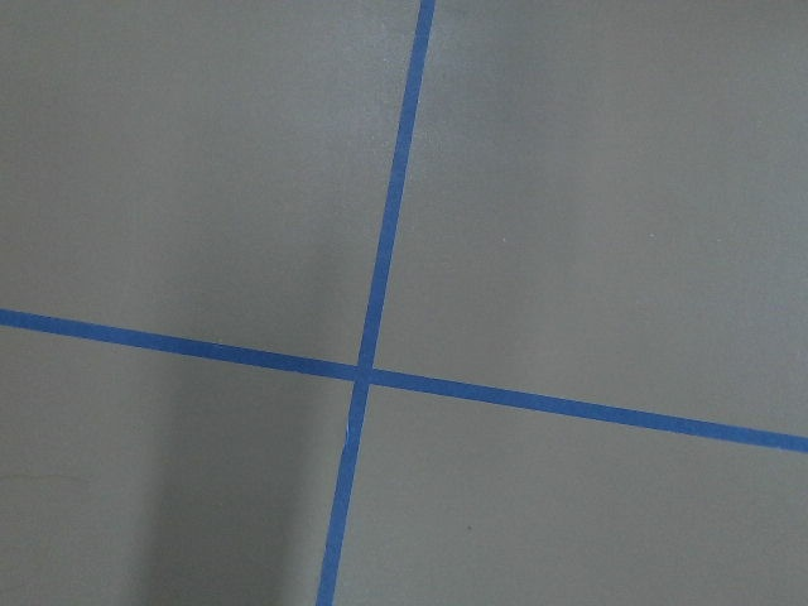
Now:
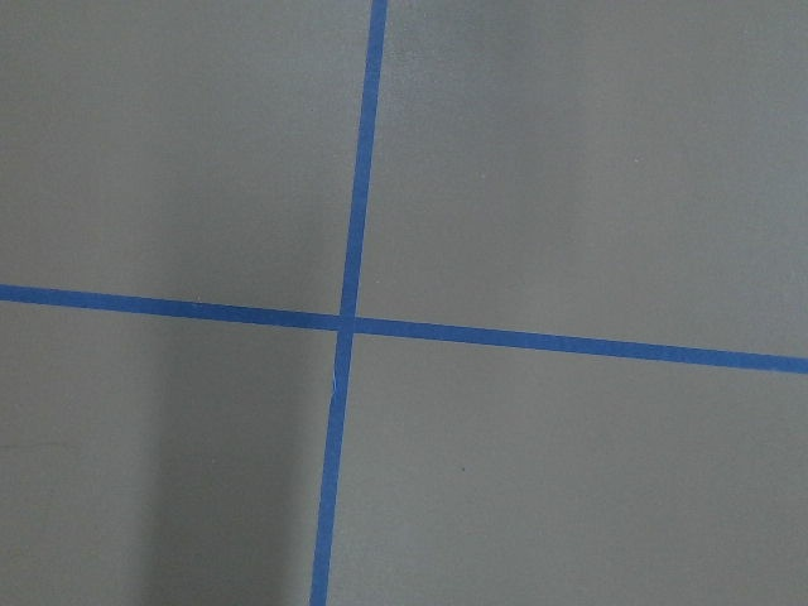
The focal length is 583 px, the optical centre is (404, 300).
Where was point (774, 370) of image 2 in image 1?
[777, 447]
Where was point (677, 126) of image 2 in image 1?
[691, 205]
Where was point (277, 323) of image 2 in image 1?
[295, 370]
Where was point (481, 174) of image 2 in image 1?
[503, 238]
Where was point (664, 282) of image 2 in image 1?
[674, 354]
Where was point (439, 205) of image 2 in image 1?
[461, 264]
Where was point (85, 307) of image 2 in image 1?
[107, 341]
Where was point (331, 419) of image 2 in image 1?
[341, 469]
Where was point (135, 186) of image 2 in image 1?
[168, 226]
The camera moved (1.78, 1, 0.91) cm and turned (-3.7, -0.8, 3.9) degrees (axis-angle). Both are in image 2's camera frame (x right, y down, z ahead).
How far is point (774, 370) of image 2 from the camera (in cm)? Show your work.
Same point in image 1: (777, 447)
Lens distortion: small
With the camera's turn undone = (777, 447) rotated by (3.7, 0.8, -3.9) degrees = (792, 383)
Shift in x = 792 - 774 = 18 px
Pixels from centre = 792 - 404 = 388 px
Depth = (focal length * move right - pixels from centre * move ahead) / shift = (583 * 1.78 - 388 * 0.91) / 18 = (1037.74 - 353.08) / 18 = 684.66 / 18 = 38.0 cm
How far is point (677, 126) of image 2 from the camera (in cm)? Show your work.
Same point in image 1: (691, 205)
Lens distortion: small
With the camera's turn undone = (691, 205) rotated by (3.7, 0.8, -3.9) degrees = (697, 145)
Shift in x = 697 - 677 = 20 px
Pixels from centre = 697 - 404 = 293 px
Depth = (focal length * move right - pixels from centre * move ahead) / shift = (583 * 1.78 - 293 * 0.91) / 20 = (1037.74 - 266.63) / 20 = 771.11 / 20 = 38.6 cm
